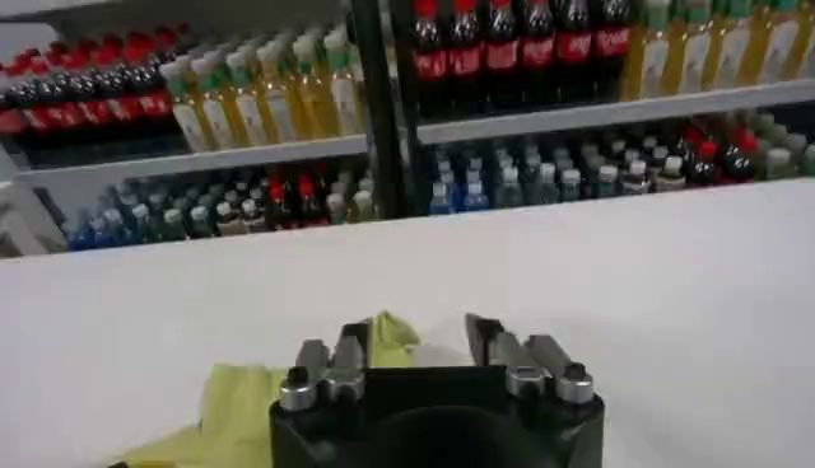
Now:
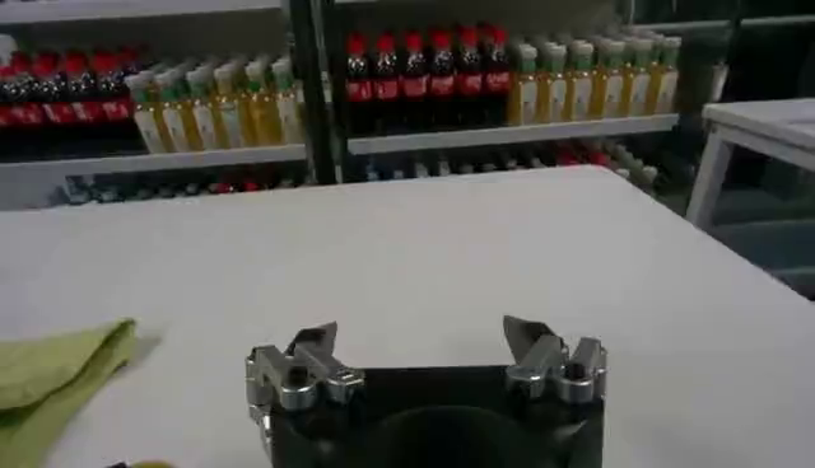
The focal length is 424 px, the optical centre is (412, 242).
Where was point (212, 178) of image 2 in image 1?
[263, 173]
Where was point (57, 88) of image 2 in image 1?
[91, 83]
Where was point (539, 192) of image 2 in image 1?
[746, 233]
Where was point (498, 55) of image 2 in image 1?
[615, 6]
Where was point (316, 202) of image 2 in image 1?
[392, 250]
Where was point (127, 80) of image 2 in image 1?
[163, 69]
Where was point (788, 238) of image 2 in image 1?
out of view
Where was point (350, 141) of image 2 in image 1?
[420, 129]
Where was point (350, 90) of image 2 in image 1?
[420, 66]
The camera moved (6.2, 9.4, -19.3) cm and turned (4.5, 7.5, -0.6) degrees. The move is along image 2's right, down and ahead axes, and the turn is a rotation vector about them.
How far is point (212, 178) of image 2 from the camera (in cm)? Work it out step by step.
Match in image 1: (263, 173)
Lens distortion: small
Without the rotation = (263, 173) rotated by (-4.5, -7.5, 0.6) degrees = (200, 202)
Parallax in y = 202 - 178 = 24 px
Pixels from centre = 202 - 242 = -40 px
Depth = (focal length × move down - pixels from centre × move ahead) / parallax = (424 × 9.4 - (-40) × (-19.3)) / 24 = (3985.6 - 772) / 24 = 3213.6 / 24 = 133.9 cm
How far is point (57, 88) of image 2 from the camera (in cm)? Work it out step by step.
Match in image 1: (91, 83)
Lens distortion: small
Without the rotation = (91, 83) rotated by (-4.5, -7.5, 0.6) degrees = (7, 100)
Parallax in x = 7 - 57 = -50 px
Pixels from centre = 7 - 412 = -405 px
Depth = (focal length × move right - pixels from centre × move ahead) / parallax = (424 × 6.2 - (-405) × (-19.3)) / (-50) = (2628.8 - 7816.5) / (-50) = -5187.7 / (-50) = 103.8 cm
